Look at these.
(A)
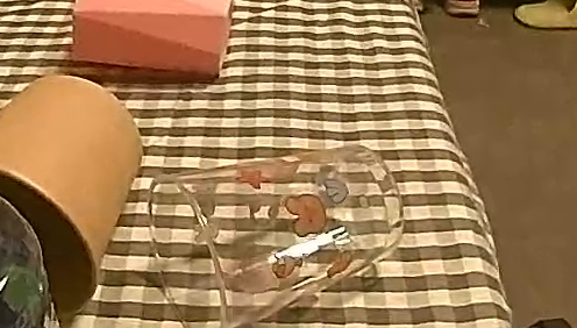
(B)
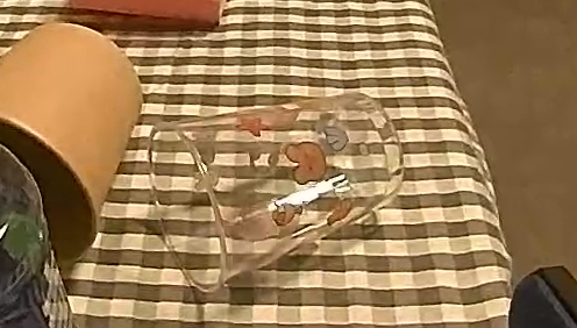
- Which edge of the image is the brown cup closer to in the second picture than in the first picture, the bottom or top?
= top
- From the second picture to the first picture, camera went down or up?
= up
